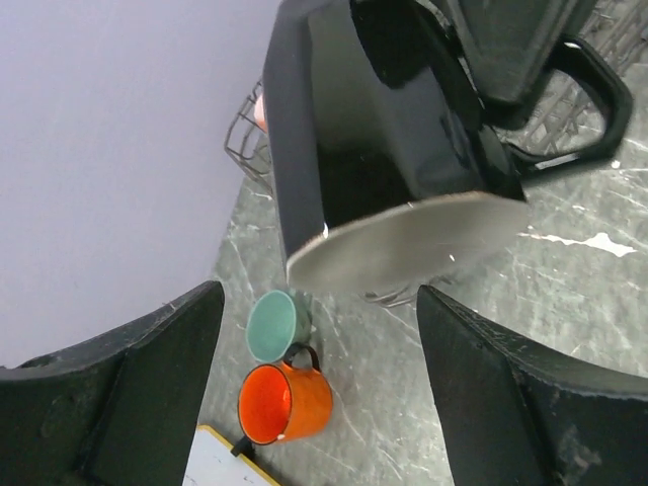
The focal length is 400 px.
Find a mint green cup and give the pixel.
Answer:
(273, 326)

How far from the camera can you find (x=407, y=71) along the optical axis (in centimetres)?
12.4

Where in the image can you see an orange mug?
(286,403)

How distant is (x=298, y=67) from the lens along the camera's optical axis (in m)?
0.14

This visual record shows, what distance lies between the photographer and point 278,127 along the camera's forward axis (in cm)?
14.4

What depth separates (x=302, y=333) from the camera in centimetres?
51.8

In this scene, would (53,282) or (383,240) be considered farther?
(53,282)

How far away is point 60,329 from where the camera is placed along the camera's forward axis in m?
0.56

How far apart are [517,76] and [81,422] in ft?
0.48

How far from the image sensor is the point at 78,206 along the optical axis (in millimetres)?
550

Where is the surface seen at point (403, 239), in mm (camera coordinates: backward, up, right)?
(-123, 2, 25)

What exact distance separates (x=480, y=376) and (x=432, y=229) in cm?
4.5

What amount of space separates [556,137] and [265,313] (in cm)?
41.5

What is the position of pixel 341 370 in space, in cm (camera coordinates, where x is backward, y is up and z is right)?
(-50.8, -15.9, 2.4)

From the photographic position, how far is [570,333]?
37.0 cm

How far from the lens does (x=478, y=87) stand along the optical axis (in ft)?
0.44

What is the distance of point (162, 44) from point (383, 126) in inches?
23.81

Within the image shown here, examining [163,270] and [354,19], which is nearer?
[354,19]

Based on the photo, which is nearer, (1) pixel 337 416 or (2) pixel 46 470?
(2) pixel 46 470
